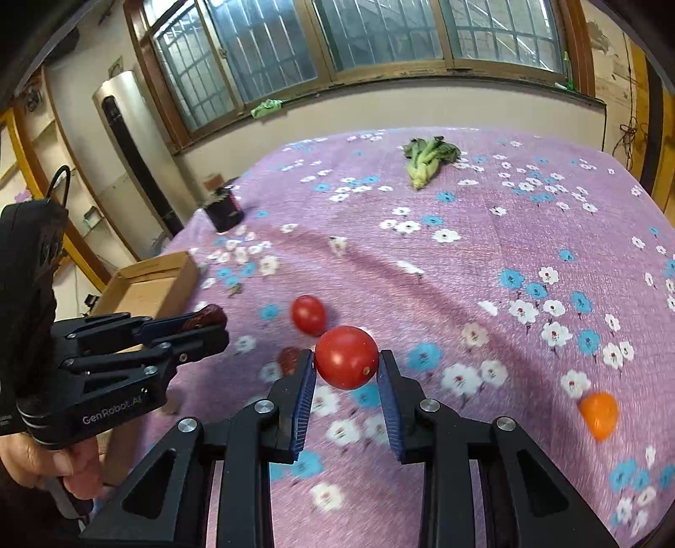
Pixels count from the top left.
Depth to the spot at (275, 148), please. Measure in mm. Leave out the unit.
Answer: 1345
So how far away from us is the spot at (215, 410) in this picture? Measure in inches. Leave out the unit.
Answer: 7.0
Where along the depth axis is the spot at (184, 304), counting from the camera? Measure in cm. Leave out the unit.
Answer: 28.0
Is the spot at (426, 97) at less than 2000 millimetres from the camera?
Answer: yes
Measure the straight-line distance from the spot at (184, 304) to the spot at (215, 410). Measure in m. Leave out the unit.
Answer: 0.160
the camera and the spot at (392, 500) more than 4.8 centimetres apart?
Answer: yes
